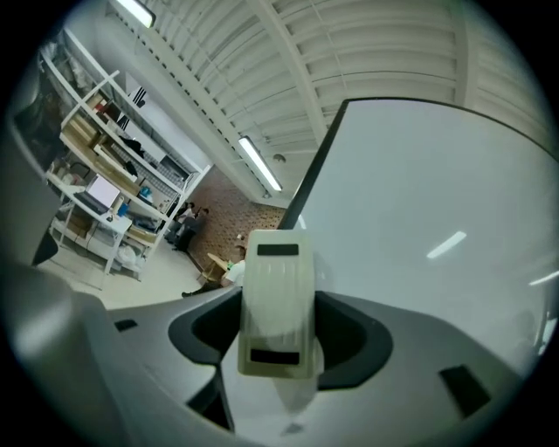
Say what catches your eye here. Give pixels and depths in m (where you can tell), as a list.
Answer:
- eraser (274,306): 0.087 m
- whiteboard (437,218)

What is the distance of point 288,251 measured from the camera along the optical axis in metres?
0.099

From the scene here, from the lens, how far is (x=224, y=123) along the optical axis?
77.57 inches

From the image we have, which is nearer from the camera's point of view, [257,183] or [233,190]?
[257,183]

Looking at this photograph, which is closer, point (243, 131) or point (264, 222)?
point (243, 131)

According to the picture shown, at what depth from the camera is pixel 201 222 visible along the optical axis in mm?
4378

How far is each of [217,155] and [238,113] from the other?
1007 millimetres

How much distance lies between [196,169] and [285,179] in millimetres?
1795

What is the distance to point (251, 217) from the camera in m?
3.436

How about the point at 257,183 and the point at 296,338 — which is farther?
the point at 257,183

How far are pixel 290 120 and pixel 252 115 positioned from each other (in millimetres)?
635

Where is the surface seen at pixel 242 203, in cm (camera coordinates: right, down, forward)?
(-105.1, -52.5, 390.9)

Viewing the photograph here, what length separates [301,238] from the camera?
0.100 metres

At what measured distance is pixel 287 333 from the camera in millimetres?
77

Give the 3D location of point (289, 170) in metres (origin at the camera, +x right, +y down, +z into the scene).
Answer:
(0.251, -1.015, 2.544)

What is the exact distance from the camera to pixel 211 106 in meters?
1.685

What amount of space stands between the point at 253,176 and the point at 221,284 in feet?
8.326

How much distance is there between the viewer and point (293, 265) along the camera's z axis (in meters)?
0.095
